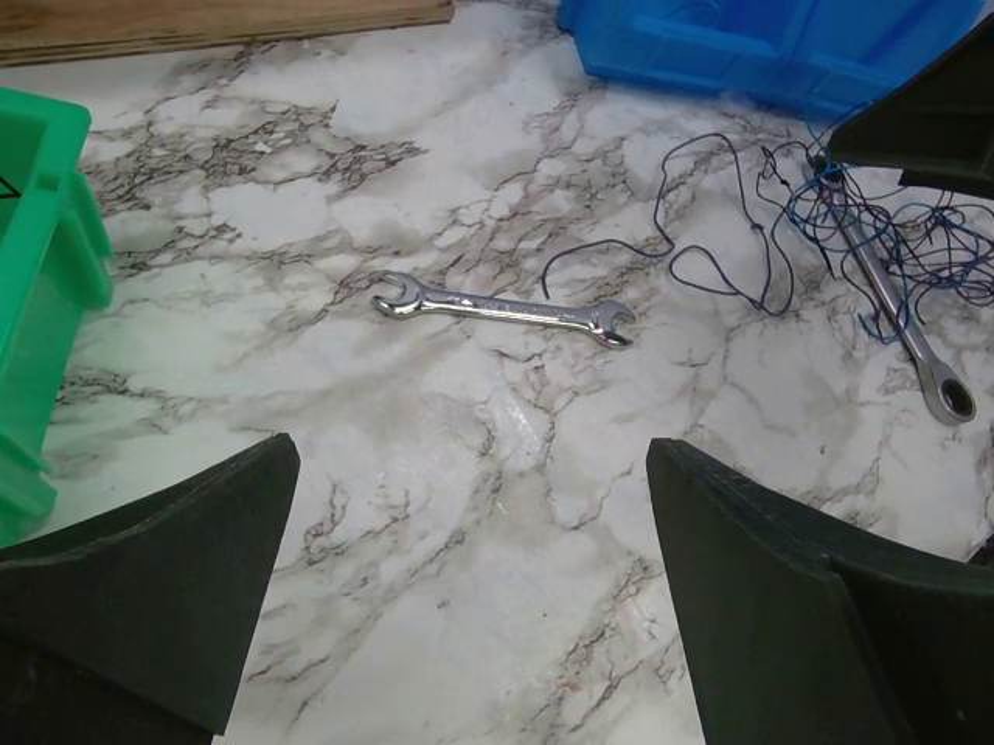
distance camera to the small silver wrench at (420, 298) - 31.2 cm
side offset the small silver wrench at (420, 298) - left 3.5 cm
